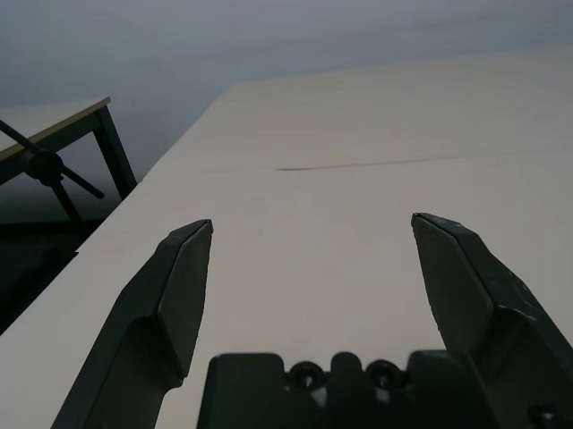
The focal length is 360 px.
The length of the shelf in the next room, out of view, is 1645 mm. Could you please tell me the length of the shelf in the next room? The shelf in the next room is 1645 mm long.
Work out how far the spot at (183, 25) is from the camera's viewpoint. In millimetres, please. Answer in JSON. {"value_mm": 1002}
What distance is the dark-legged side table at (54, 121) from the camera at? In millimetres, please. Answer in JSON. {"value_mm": 913}
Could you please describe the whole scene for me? A pair of dark gripper fingers reaches over a broad, pale, empty tabletop with a thin line running across it. To the left there is another table with dark legs, with a dark object made of thin rods in front of it. A plain bluish-grey wall is in the background.
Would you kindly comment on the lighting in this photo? The lighting is rather dim, with the dark areas showing little detail.
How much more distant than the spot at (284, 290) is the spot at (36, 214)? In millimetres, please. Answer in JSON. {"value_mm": 1429}
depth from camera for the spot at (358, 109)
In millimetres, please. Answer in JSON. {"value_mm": 624}
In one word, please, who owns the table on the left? Unknown
